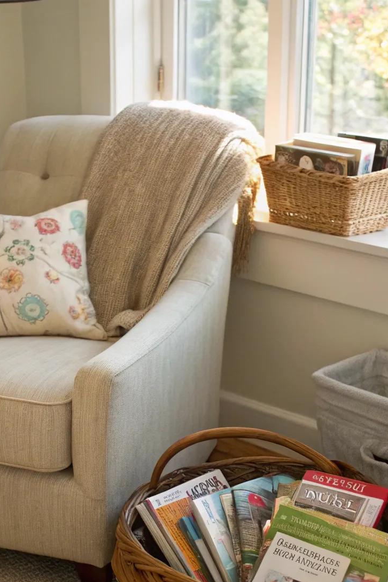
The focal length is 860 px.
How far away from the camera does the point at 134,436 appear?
5.40 ft

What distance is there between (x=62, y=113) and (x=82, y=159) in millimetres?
566

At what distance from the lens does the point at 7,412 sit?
160cm

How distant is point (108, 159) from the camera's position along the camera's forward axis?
2.19m

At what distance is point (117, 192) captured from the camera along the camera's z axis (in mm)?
2142

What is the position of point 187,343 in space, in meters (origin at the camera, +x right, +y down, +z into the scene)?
(-0.01, 0.11, 1.82)

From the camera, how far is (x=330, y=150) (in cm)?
205

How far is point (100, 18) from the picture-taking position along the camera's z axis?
2.56m

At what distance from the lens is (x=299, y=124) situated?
7.78ft

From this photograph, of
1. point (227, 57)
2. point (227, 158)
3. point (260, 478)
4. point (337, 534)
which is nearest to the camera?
point (337, 534)

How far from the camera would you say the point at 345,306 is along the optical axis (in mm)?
2140

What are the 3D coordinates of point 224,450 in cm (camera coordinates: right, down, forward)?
(9, 44, 236)

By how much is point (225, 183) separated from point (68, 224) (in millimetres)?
382

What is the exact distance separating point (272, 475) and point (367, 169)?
30.0 inches

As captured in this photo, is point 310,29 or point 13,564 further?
point 310,29

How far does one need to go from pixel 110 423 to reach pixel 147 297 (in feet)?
1.74

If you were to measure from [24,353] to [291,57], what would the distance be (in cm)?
113

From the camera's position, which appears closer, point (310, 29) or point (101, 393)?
point (101, 393)

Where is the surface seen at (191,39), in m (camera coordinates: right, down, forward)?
(-0.01, -0.75, 2.61)

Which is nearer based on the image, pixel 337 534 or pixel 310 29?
pixel 337 534

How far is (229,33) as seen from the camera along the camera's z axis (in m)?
2.49

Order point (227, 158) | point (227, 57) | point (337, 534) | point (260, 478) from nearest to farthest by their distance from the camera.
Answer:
point (337, 534), point (260, 478), point (227, 158), point (227, 57)

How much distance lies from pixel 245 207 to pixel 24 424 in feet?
2.84
